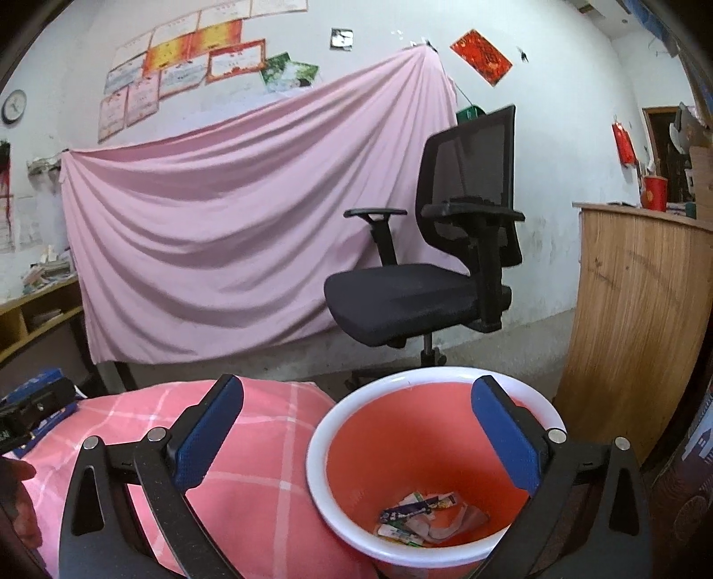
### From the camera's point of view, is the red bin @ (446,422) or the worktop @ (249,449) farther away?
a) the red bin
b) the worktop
a) the red bin

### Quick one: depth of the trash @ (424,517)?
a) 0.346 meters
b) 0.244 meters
a) 0.346 meters

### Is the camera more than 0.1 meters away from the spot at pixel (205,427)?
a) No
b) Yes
a) No

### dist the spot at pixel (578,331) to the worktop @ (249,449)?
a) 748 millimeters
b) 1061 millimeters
a) 748 millimeters

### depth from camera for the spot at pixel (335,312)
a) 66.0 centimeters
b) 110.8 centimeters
a) 66.0 centimeters

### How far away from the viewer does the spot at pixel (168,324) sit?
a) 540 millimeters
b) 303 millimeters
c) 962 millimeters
c) 962 millimeters

